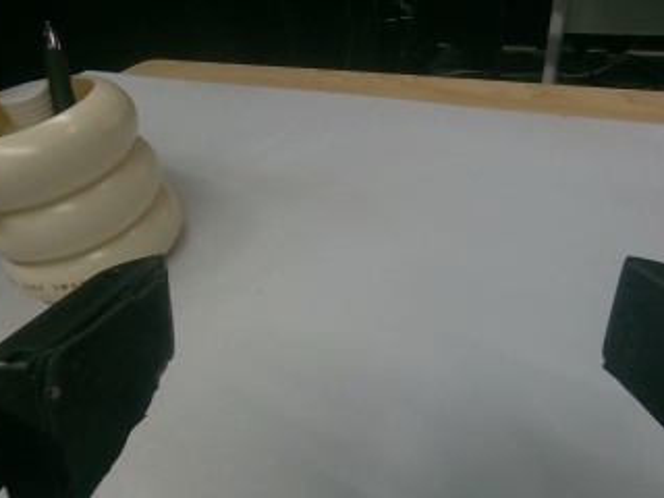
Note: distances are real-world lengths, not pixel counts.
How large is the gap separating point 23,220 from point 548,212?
270mm

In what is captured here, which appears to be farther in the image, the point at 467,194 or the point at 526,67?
the point at 526,67

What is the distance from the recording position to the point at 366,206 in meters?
0.284

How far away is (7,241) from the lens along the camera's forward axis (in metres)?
0.219

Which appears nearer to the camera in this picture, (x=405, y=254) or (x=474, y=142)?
(x=405, y=254)

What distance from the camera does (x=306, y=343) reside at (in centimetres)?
21.2

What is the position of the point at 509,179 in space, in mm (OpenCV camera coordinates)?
(111, -44, 280)

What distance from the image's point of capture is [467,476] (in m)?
0.157

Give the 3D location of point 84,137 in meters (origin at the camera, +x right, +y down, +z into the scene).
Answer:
(-0.114, -0.051, 0.210)

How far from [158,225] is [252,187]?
0.081 m

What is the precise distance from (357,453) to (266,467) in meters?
0.035

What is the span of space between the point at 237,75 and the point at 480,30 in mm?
1417

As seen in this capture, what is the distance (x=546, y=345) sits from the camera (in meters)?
0.190

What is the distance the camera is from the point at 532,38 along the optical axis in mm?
1635

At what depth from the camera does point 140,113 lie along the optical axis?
468mm

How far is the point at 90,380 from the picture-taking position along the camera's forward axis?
64 mm

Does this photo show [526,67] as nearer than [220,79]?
No

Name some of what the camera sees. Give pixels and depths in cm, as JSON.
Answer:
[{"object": "dark pen", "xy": [57, 67], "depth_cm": 24.6}, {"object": "cream ringed holder", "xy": [59, 196], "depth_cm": 21.3}]
